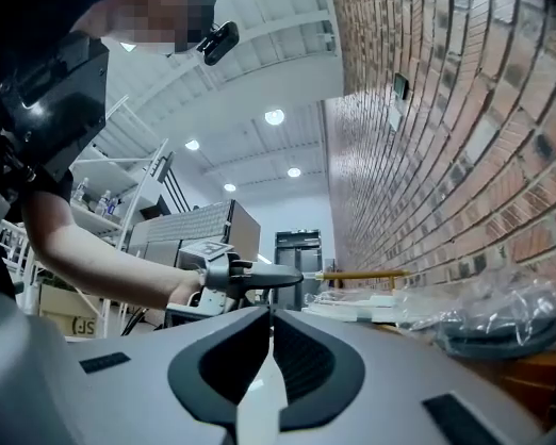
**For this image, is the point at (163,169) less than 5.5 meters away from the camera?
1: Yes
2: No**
1

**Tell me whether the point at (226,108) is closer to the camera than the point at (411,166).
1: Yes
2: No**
2

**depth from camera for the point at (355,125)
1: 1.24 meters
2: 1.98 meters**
1

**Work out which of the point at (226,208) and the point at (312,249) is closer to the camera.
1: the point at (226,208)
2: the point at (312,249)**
1

